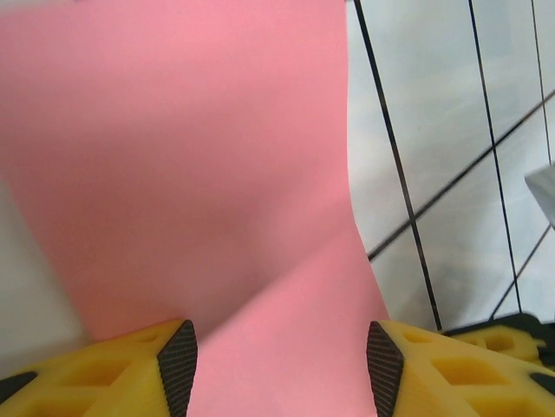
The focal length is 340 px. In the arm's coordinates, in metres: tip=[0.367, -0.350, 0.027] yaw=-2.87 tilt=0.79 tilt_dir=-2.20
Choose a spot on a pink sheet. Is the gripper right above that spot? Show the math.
Pink sheet: pixel (174, 130)
Where the gripper would land: (246, 319)
Offset right in the image ≈ -0.023 m
Offset up in the image ≈ 0.056 m
Image right, in the arm's axes = (cos(yaw), sin(yaw)) = (cos(-2.87), sin(-2.87)) = (-0.963, -0.268)
Image up, in the arm's axes = (-sin(yaw), cos(yaw)) = (0.268, -0.963)
Move = offset right × image right + offset up × image up = -0.023 × (-0.963, -0.268) + 0.056 × (0.268, -0.963) = (0.037, -0.048) m
Target = tip + move = (0.367, -0.350) + (0.037, -0.048) = (0.404, -0.398) m
Length of the move = √(0.037² + (-0.048)²) = 0.061 m
Lined up (within 0.02 m)? 0.061 ≥ 0.02, so no
